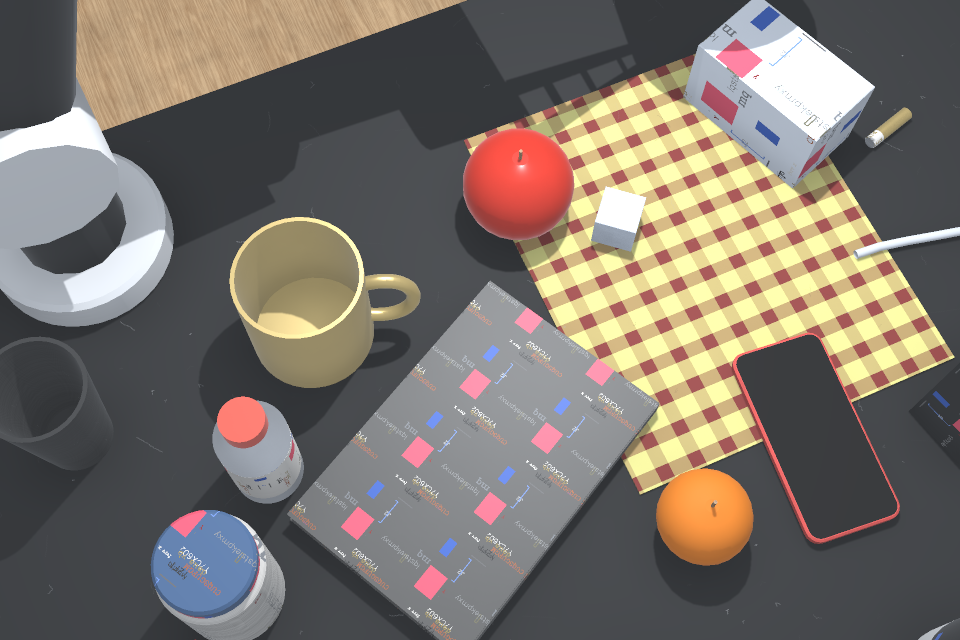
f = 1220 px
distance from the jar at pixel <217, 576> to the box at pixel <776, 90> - 52.9 centimeters.
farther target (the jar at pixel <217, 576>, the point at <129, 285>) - The point at <129, 285>.
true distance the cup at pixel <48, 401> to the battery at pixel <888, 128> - 67.3 centimeters.
